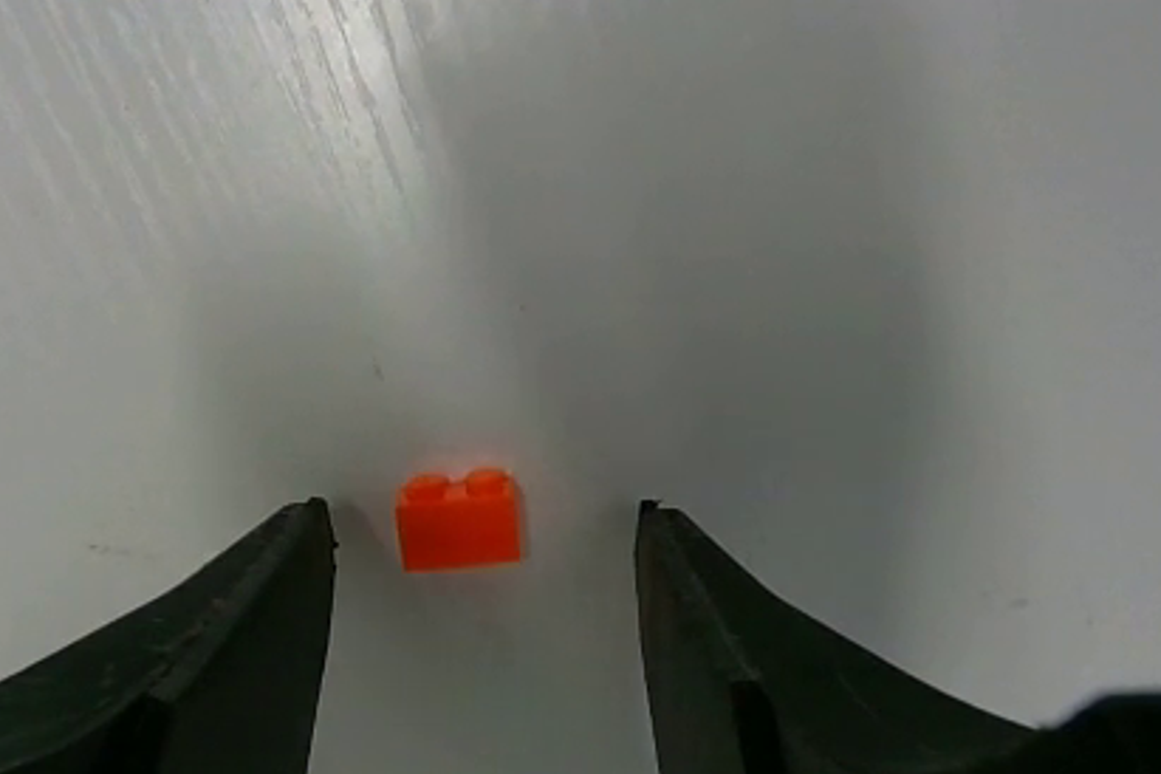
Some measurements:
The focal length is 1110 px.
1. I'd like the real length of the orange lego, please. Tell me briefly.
About 1.7 cm, I think.
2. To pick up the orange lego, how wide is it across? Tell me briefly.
Somewhere near 1.2 cm.
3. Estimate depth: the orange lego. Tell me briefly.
The orange lego sits about 15.2 cm away.
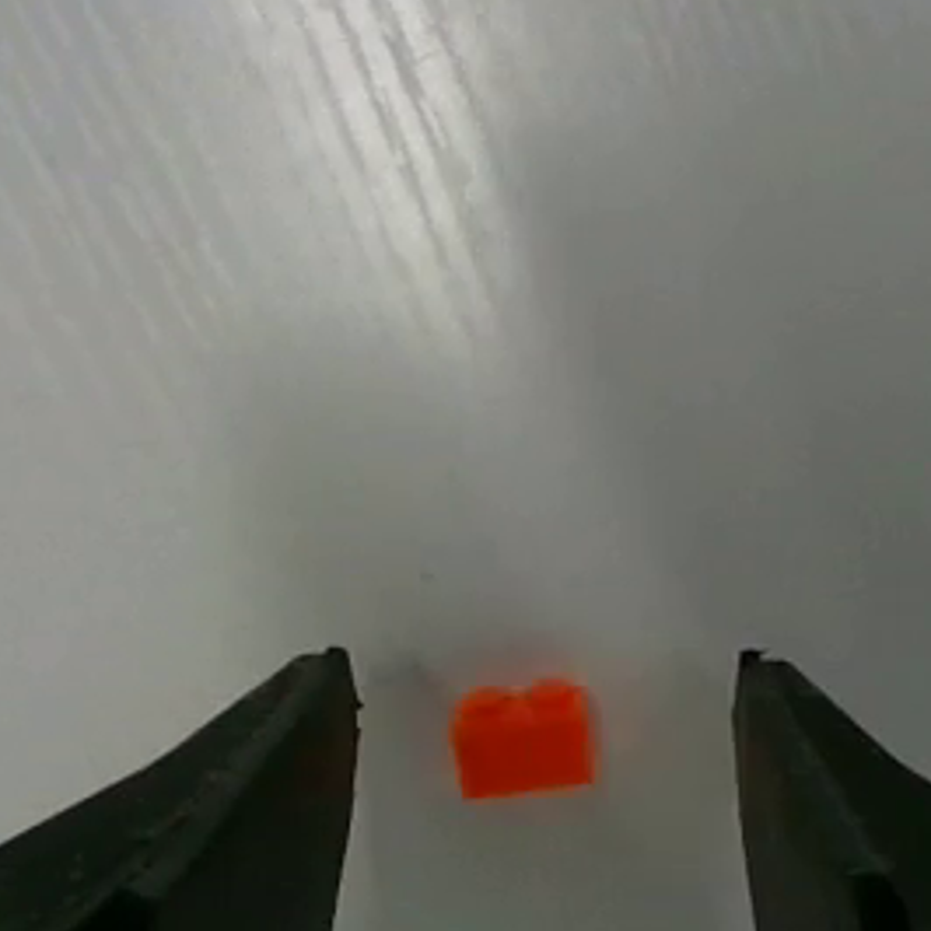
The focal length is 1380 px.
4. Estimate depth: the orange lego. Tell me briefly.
The orange lego sits about 16.4 cm away.
